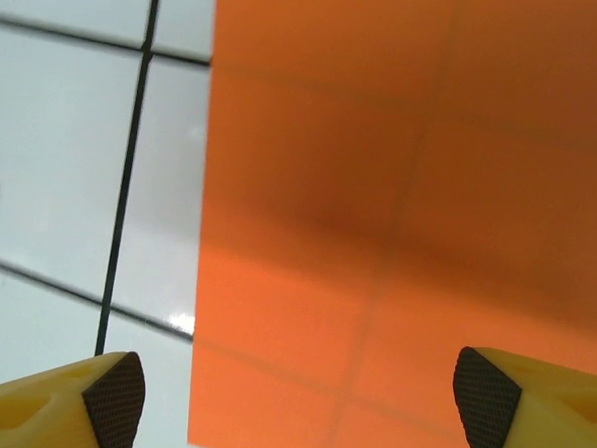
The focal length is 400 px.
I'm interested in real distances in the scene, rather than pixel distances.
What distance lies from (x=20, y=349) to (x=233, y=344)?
10.4cm

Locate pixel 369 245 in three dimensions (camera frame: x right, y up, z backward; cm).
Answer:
(2.4, -0.7, -13.2)

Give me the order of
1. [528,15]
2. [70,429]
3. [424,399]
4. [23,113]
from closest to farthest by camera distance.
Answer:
1. [70,429]
2. [528,15]
3. [424,399]
4. [23,113]

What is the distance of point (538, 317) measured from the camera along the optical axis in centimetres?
12.3

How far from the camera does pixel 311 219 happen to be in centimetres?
13.6

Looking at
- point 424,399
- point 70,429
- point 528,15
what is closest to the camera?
point 70,429

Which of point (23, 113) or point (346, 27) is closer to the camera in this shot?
point (346, 27)

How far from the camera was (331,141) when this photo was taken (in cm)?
13.0

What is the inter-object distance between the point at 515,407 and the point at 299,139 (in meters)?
0.095

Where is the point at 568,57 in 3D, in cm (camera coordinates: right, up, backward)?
(7.6, 4.7, -11.2)

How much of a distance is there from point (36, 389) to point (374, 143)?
107 mm

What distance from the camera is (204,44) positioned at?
5.33 inches

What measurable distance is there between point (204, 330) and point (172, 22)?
0.112 metres

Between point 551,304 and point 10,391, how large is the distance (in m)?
0.139

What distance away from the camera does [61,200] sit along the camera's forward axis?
15.8 cm

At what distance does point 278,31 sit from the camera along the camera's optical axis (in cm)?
12.9

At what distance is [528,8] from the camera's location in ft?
0.369

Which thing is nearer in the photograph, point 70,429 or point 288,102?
point 70,429

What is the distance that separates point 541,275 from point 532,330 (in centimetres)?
1.8

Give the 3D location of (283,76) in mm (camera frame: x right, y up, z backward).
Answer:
(-5, 49, -131)

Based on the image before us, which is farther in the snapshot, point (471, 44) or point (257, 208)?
point (257, 208)

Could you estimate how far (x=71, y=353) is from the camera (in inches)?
6.60

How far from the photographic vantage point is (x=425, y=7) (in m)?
0.118
